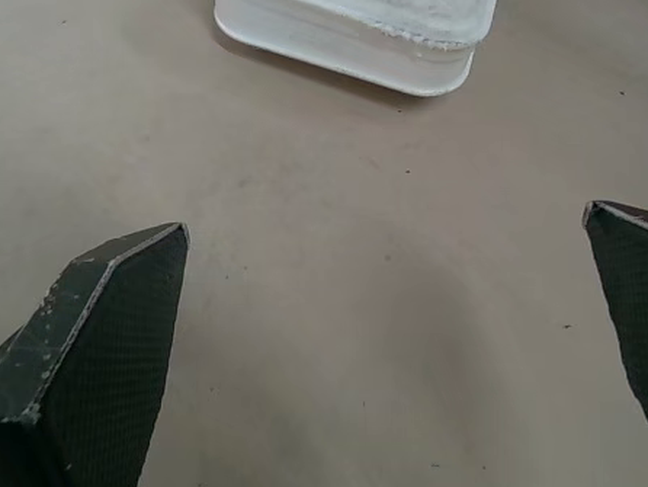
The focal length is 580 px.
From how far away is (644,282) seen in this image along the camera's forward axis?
3.24 inches

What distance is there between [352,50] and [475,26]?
0.035 m

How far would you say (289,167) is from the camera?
0.490ft

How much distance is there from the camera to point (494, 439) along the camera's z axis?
12.0 cm

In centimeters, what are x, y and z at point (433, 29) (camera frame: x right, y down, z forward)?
(3.0, -5.8, 15.0)

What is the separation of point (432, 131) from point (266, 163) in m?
0.051

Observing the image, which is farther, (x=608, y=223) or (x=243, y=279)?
(x=243, y=279)

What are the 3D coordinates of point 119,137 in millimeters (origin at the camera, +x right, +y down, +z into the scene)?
(-52, -27, 145)

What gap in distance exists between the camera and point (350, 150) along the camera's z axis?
0.514ft

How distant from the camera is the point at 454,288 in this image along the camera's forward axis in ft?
0.450

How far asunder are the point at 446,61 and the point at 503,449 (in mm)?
100

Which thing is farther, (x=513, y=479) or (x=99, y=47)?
(x=99, y=47)

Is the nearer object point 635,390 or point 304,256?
point 635,390

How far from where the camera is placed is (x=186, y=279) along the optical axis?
127 mm

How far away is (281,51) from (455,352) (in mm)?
100

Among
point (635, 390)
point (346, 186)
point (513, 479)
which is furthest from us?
point (346, 186)

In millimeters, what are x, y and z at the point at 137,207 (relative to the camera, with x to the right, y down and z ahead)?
(-44, -9, 135)

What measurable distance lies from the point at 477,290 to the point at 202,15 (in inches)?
4.69

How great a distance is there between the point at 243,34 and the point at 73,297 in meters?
0.120

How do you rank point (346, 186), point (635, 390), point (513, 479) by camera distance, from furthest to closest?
point (346, 186), point (513, 479), point (635, 390)

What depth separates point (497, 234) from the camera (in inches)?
5.83

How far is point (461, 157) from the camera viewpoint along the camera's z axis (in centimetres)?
16.3

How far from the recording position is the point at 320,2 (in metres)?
0.151
